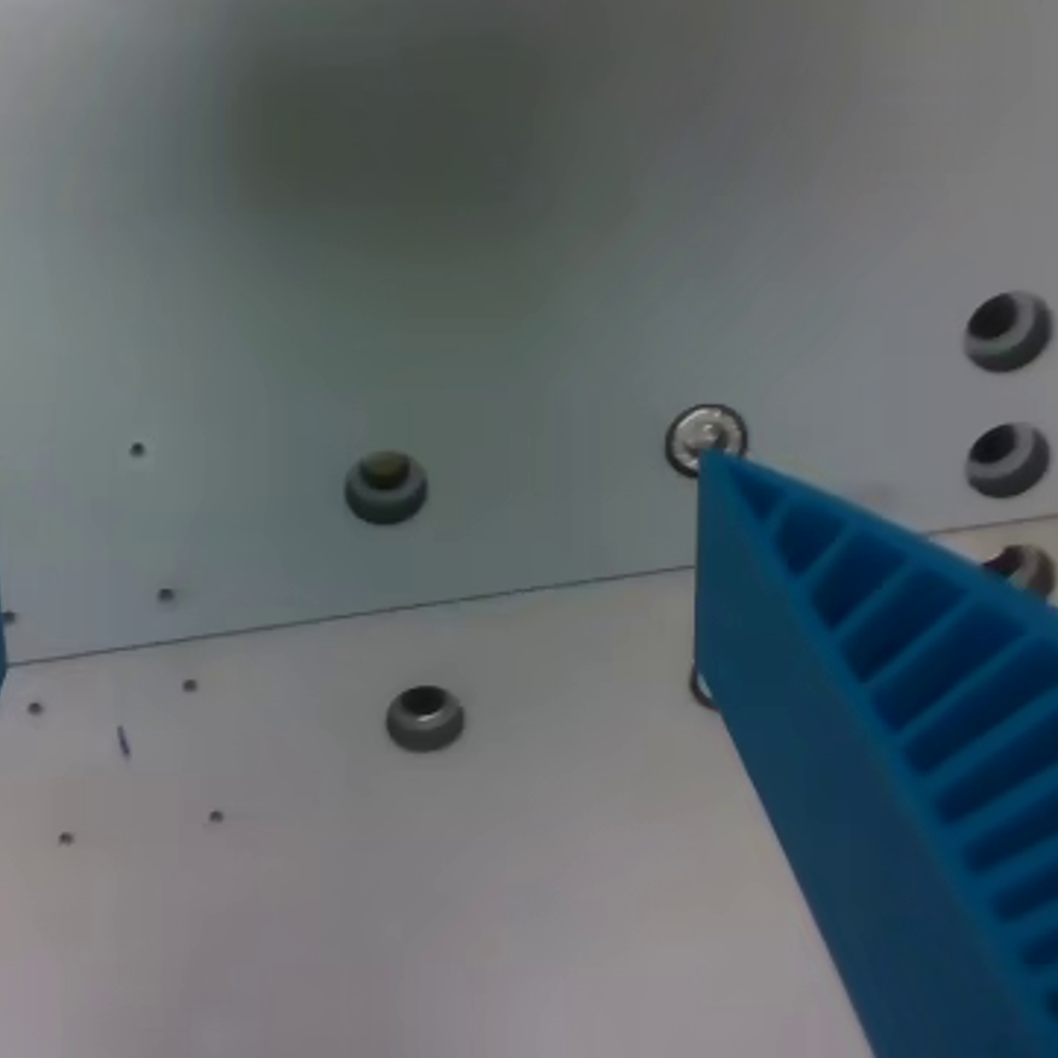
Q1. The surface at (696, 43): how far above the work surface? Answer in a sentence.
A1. It's 0 mm up.

